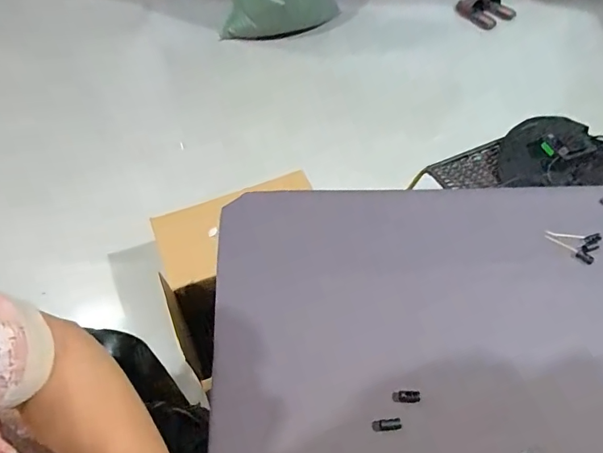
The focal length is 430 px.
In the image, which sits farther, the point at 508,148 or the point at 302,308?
the point at 508,148

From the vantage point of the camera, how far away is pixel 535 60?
76.02 inches

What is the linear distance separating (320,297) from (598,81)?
2151 mm

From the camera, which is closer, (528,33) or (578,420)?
(578,420)

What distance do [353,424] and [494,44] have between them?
199.4 cm

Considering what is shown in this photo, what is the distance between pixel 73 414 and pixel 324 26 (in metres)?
1.915

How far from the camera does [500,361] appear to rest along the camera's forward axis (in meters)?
0.428

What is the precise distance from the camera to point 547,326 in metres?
0.455

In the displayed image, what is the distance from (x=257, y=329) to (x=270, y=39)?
1733 millimetres

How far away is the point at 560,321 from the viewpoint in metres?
0.460

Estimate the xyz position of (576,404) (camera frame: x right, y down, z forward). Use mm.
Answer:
(261, 169, 410)

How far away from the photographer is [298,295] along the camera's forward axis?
467 millimetres

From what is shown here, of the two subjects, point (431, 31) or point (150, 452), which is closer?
point (150, 452)

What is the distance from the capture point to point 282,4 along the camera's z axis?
170.2cm

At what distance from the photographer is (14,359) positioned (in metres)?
0.260

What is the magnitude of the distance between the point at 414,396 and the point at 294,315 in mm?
146

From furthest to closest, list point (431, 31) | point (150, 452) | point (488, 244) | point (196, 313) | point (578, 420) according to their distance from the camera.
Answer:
point (431, 31)
point (196, 313)
point (488, 244)
point (578, 420)
point (150, 452)

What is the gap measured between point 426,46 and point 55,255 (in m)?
1.755

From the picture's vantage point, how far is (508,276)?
18.76 inches

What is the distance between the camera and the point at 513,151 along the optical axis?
2.844 feet

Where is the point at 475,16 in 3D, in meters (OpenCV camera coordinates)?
(0.792, -0.954, 1.964)

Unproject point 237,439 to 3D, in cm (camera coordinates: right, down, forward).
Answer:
(-5.6, 18.7, 37.8)

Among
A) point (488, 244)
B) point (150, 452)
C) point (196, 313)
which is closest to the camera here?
point (150, 452)
